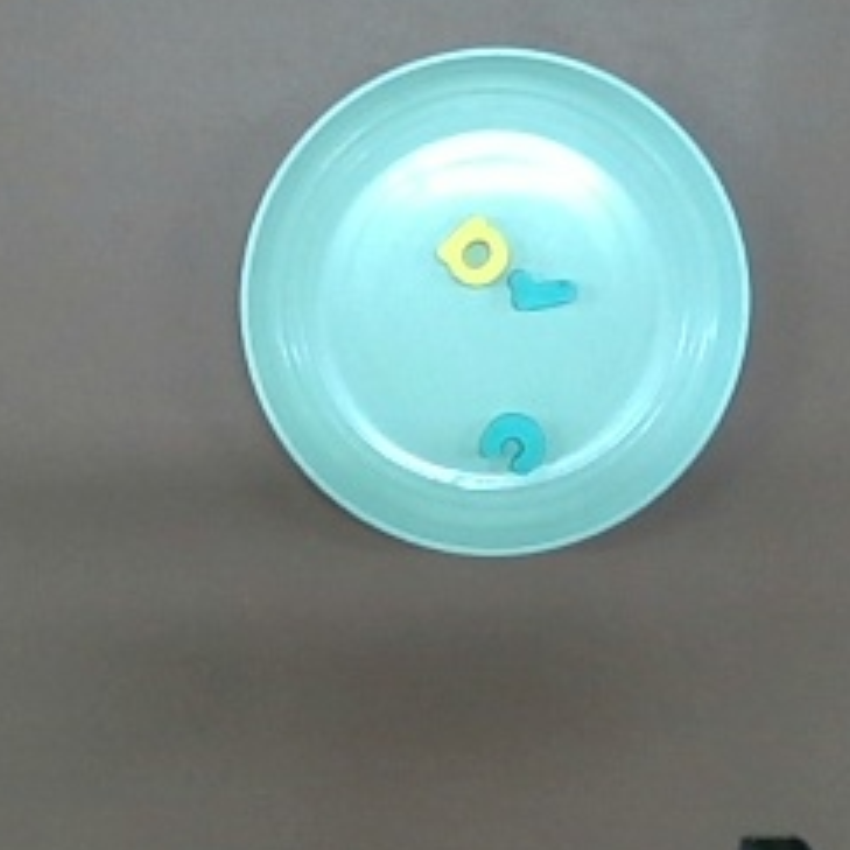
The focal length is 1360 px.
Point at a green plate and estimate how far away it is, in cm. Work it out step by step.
Location: (498, 271)
Endpoints: (494, 50), (494, 554)
Size in the image = 554 − 50 = 504 px
Physical size ≈ 19.6 cm
Depth = focal length × physical size / size in the image = 1360 × 19.6 / 504 = 52.9 cm
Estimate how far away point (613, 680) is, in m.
0.567
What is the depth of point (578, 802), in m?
0.572
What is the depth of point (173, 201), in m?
0.547
